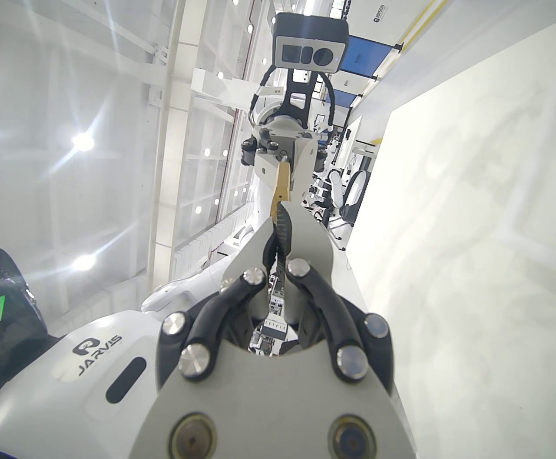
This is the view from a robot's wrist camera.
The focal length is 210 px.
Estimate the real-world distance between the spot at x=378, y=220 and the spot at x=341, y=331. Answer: around 66.7 cm
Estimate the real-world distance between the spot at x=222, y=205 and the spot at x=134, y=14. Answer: around 416.6 cm
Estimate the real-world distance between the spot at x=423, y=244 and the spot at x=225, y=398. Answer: around 47.2 cm
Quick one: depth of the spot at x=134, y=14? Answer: around 245.5 cm
